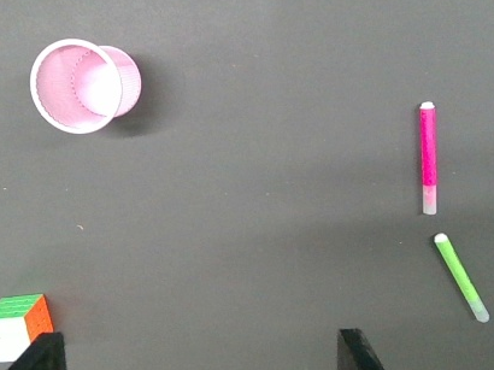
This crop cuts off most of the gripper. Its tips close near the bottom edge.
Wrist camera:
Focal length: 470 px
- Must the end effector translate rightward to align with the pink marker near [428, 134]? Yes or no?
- Yes
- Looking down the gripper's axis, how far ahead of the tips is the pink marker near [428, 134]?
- ~0.371 meters
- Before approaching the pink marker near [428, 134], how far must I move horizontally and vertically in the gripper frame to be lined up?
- 0.231 meters to the right, then 0.087 meters up
